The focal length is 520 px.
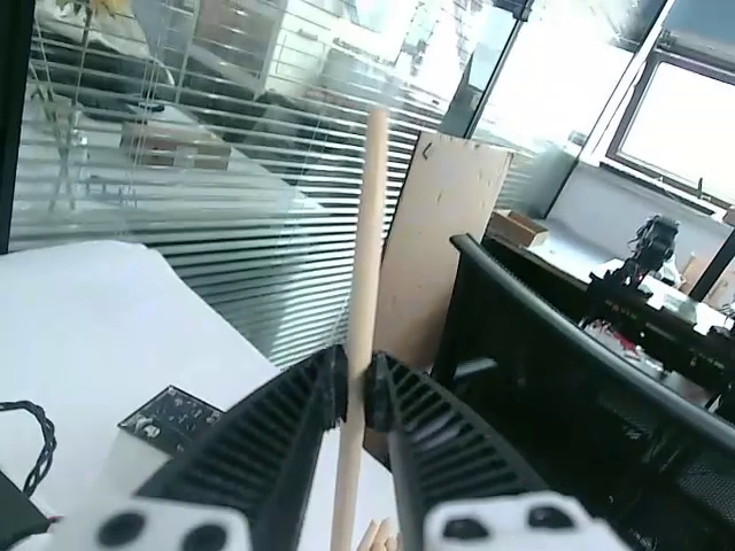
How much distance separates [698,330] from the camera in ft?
3.64

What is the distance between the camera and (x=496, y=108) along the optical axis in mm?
1342

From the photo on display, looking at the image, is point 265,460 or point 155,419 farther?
point 155,419

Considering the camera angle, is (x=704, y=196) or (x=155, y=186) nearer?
(x=155, y=186)

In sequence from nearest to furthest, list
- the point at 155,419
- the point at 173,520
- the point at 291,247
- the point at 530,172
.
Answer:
1. the point at 173,520
2. the point at 155,419
3. the point at 291,247
4. the point at 530,172

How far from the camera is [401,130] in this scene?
3.643ft

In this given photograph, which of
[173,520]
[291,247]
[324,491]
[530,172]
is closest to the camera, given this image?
[173,520]

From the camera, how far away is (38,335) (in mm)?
505

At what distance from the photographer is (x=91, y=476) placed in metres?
0.40

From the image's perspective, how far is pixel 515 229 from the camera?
1.69 meters

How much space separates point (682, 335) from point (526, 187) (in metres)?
0.82

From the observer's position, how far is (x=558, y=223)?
7.108 feet

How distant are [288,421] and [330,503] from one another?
0.40 meters

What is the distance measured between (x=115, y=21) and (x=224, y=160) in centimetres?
25.4

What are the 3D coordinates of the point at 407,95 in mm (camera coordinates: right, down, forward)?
(59, -372, 1071)

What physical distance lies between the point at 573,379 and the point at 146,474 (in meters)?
0.45

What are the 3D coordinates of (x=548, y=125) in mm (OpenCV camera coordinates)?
(538, -477, 1647)

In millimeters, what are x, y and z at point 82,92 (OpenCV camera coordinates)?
(-366, -227, 641)

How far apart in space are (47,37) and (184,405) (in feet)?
1.78

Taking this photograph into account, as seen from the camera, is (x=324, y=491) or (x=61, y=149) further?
(x=61, y=149)

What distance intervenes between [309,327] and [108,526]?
1173 millimetres

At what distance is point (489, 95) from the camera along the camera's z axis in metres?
1.27

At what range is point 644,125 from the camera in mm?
1966
